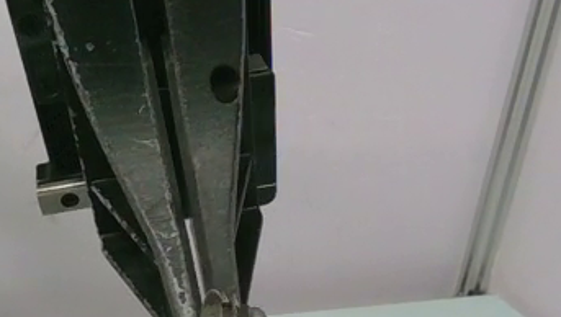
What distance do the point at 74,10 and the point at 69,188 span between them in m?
0.070

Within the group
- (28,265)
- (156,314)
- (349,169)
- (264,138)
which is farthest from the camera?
(349,169)

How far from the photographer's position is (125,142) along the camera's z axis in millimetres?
174

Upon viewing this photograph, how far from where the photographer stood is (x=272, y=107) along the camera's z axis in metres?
0.221

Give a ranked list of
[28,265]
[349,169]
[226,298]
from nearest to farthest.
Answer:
[226,298] < [28,265] < [349,169]

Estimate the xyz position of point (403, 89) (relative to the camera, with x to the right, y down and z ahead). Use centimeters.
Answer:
(15.0, -8.4, 89.9)

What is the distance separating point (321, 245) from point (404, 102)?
212 millimetres

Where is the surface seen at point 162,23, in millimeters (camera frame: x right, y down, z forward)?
(-30, -33, 179)

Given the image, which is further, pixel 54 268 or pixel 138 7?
pixel 54 268

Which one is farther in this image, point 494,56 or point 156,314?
point 494,56

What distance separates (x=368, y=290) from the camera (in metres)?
0.989

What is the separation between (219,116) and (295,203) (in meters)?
0.719

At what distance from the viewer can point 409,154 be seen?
0.936 m

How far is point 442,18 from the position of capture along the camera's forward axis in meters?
0.886

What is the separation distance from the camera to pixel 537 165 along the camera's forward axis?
0.944m

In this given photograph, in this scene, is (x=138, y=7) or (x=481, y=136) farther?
(x=481, y=136)

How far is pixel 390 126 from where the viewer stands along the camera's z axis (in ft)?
2.985

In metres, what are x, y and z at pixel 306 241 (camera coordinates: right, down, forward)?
(0.033, 0.109, 0.919)

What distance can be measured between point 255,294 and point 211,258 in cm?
76.5

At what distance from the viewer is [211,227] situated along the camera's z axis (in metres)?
0.175

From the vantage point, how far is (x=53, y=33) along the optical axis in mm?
183

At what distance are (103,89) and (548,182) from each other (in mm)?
844
